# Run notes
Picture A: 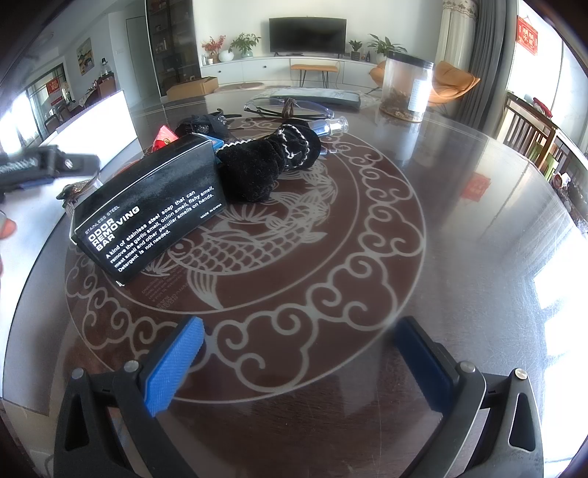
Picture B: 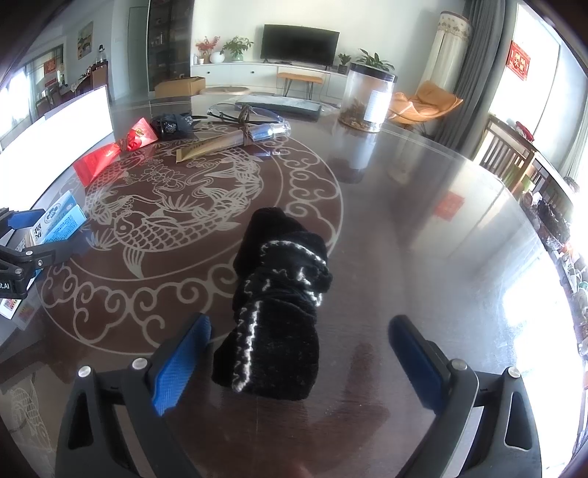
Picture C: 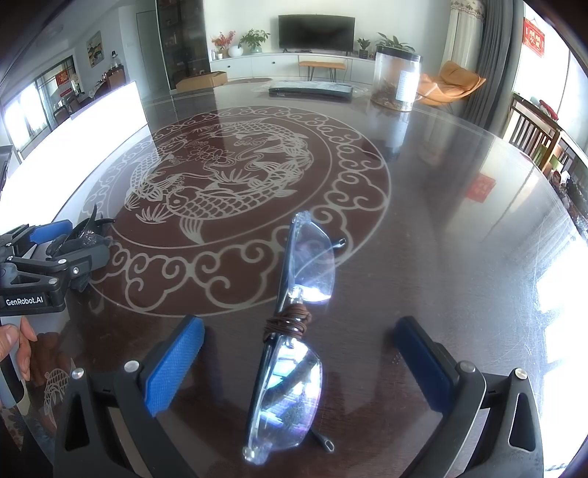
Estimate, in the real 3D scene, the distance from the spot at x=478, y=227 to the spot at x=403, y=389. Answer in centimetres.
16 centimetres
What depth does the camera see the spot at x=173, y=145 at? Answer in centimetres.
24 centimetres
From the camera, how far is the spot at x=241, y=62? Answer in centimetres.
204 centimetres
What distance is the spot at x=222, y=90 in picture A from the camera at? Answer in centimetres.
205 centimetres
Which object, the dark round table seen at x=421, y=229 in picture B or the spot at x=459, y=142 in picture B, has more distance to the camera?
the spot at x=459, y=142 in picture B
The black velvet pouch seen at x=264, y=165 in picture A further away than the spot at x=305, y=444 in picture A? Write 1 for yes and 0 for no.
1
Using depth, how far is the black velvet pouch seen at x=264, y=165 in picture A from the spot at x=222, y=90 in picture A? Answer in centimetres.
277 centimetres
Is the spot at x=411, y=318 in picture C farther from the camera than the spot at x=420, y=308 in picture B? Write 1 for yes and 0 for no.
0
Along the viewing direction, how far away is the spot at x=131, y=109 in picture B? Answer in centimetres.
36 centimetres
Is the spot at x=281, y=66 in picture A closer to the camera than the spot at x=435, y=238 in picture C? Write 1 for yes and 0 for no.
0
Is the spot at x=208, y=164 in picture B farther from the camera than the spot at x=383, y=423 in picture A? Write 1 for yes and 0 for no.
1
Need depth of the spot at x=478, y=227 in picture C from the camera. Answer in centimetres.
16 centimetres
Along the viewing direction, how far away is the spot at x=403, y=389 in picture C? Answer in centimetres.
9 centimetres
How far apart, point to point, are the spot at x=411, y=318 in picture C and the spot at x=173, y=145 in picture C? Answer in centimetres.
31 centimetres
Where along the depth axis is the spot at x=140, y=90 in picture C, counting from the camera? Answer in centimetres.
263 centimetres
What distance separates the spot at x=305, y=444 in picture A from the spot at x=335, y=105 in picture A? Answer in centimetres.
42 centimetres
